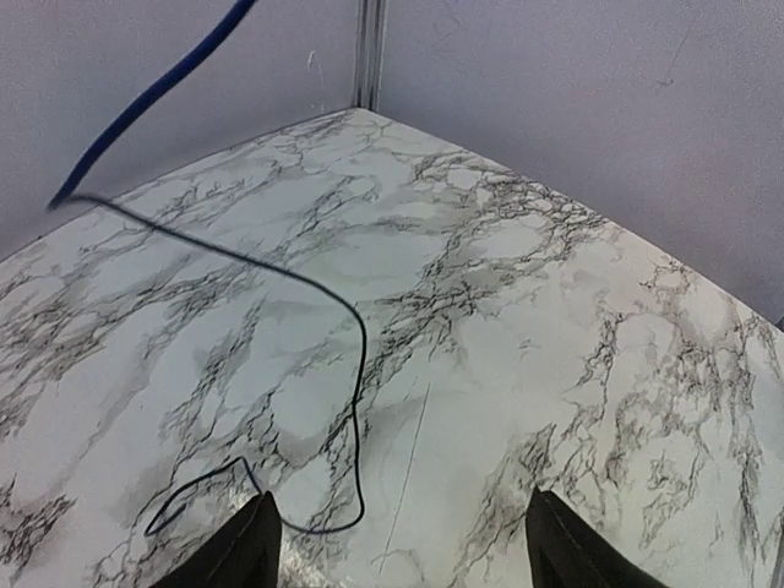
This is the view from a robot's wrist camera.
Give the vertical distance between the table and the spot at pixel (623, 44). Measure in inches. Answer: 7.7
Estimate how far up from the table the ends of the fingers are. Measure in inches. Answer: 4.7
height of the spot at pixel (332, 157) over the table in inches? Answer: 0.0
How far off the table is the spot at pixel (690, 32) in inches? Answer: 9.4
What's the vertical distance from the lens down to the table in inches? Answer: 8.8
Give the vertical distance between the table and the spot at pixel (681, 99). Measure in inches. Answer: 6.3
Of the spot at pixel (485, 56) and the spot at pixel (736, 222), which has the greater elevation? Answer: spot at pixel (485, 56)
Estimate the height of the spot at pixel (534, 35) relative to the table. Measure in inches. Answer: 6.7
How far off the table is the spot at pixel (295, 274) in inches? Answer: 0.0
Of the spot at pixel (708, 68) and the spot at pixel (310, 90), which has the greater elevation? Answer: spot at pixel (708, 68)
